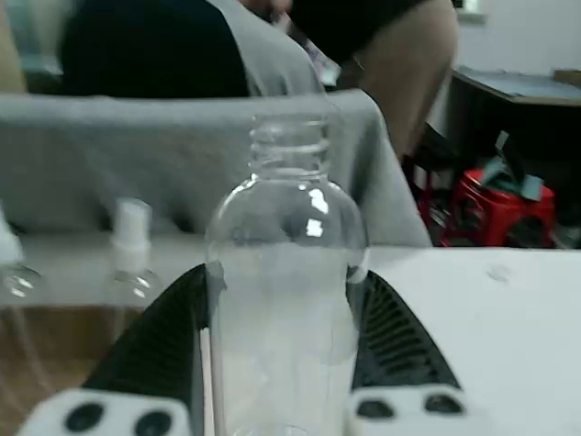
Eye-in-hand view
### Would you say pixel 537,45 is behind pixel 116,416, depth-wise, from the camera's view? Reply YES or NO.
YES.

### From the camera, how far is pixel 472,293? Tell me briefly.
Maybe 48.2 centimeters.

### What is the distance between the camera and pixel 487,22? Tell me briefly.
It's roughly 204.1 centimeters from the lens.

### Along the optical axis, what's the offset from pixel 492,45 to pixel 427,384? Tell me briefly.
Close to -199.6 centimeters.

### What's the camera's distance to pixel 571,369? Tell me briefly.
Approximately 38.7 centimeters.

